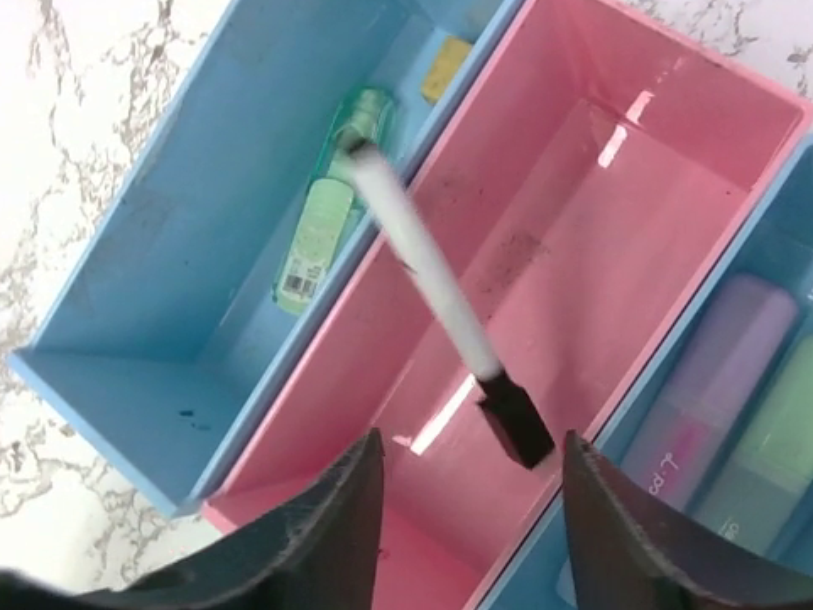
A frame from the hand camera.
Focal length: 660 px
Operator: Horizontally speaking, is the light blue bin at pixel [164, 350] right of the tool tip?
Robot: No.
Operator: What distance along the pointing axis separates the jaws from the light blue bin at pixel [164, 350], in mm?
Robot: Estimated 80 millimetres.
